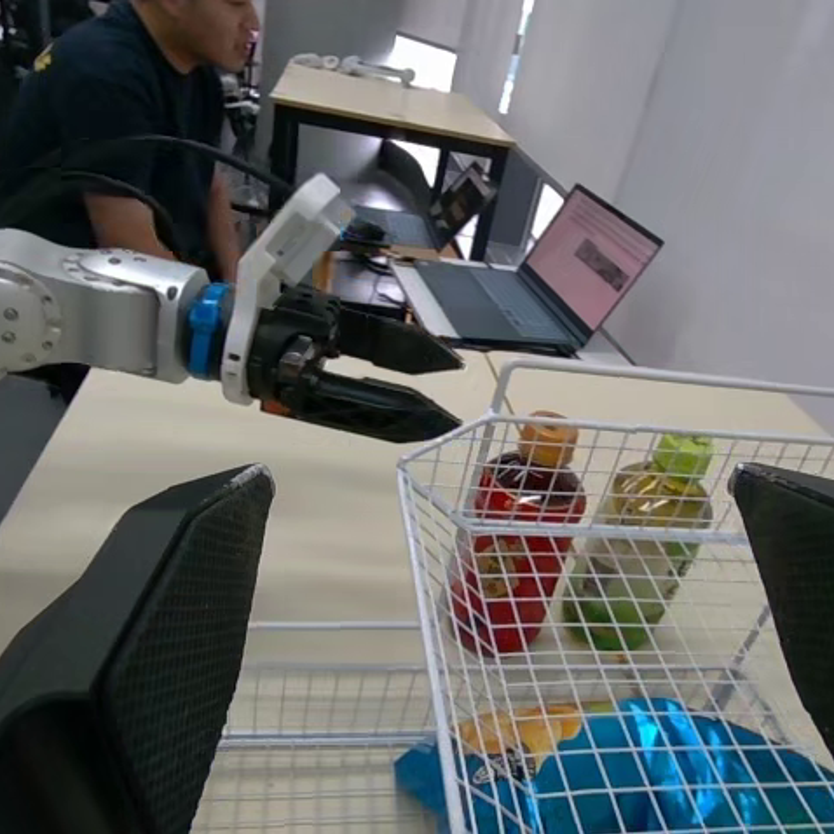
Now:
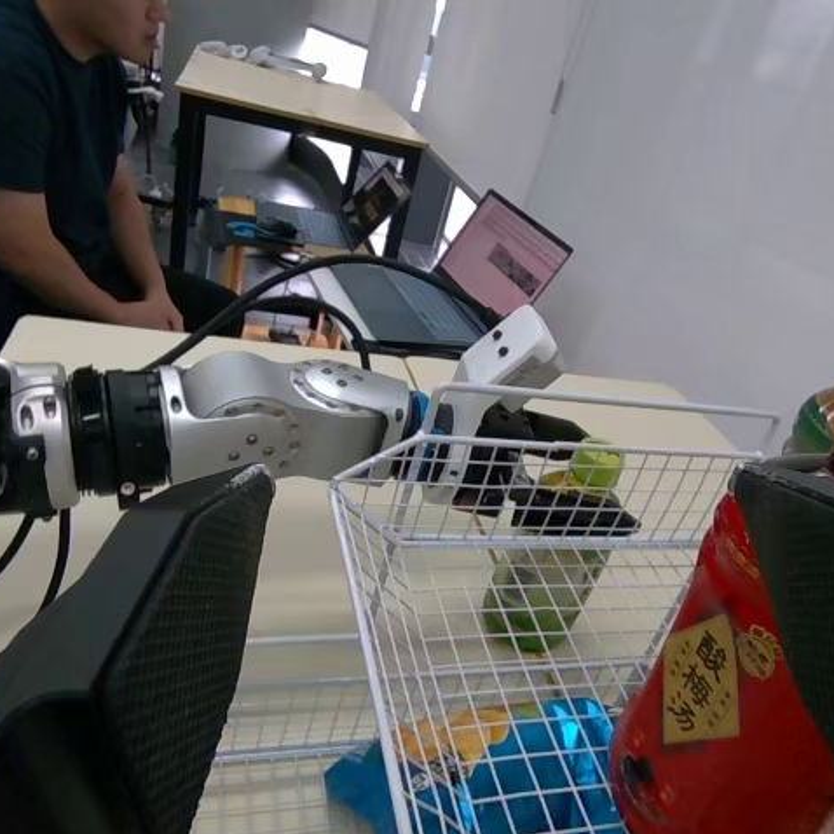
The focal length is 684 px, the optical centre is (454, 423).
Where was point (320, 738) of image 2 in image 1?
[390, 727]
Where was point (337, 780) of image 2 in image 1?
[406, 770]
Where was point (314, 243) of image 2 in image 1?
[401, 244]
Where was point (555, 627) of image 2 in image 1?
[635, 621]
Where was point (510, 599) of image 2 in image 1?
[585, 591]
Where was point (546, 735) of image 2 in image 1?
[621, 732]
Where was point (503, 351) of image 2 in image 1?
moved
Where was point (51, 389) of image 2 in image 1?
moved
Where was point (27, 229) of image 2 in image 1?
[136, 238]
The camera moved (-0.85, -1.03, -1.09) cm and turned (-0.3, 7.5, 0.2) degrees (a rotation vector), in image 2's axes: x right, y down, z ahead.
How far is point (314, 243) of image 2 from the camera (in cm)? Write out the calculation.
Same point in image 1: (401, 244)
Lens distortion: small
Corrected for the turn = (401, 244) rotated by (0.3, -7.5, -0.2) degrees = (309, 237)
Shift in y = 237 - 243 = -6 px, too small to triangulate
Depth by eye ≈ 159.6 cm
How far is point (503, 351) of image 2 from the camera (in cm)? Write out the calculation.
Same point in image 1: it moved, so can't triangulate
Depth by eye ≈ 37.4 cm
